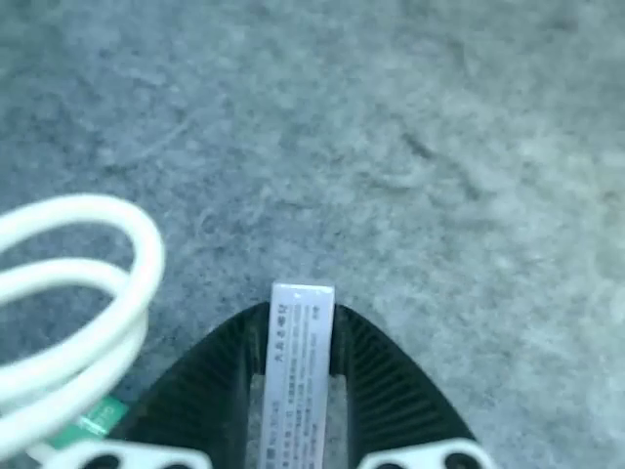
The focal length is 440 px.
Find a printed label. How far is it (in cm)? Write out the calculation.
Location: (298, 382)
Edges: (266, 375), (327, 380)
Apparent span = √((327 - 266)² + (380 - 375)²) = 61 px
Physical span ≈ 1.6 cm
Distance = focal length × physical span / apparent span = 440 × 1.6 / 61 = 11.5 cm
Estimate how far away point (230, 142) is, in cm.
13.1
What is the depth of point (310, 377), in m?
0.118
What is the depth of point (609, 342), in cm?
13.4
